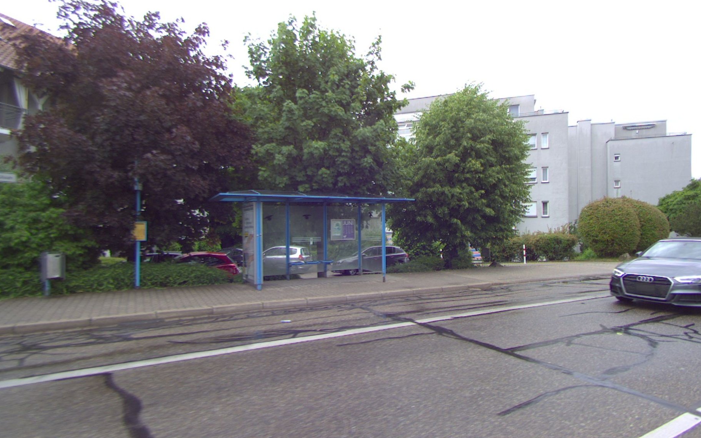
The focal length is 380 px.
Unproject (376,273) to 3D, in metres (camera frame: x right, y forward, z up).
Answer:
(0.84, 12.25, -1.69)

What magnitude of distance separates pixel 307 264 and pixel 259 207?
9.39 feet

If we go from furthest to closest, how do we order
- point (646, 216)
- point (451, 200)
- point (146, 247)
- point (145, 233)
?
1. point (646, 216)
2. point (451, 200)
3. point (146, 247)
4. point (145, 233)

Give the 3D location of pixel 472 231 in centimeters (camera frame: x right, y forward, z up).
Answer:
(487, 1511, -47)

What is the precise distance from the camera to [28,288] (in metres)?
8.48

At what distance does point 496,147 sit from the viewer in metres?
14.9

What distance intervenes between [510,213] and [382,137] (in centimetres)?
666

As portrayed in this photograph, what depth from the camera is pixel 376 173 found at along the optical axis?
11.4 m

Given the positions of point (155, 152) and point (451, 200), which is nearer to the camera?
point (155, 152)

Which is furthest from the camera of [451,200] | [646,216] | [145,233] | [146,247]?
[646,216]

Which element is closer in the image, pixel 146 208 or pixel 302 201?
pixel 146 208

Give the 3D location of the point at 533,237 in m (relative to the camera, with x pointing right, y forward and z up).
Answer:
(11.21, 23.14, -1.08)

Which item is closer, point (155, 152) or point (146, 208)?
point (155, 152)

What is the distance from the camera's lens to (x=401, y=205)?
15.7 metres

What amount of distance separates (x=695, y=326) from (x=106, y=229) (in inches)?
490

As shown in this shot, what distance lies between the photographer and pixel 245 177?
12367 millimetres

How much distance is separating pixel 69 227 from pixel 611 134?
164ft

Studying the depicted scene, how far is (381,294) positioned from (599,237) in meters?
17.2

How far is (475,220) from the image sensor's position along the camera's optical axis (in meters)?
14.7

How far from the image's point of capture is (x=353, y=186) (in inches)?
458

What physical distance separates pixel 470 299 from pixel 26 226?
32.6 ft

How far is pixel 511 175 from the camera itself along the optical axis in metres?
15.1

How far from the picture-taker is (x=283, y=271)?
11979mm
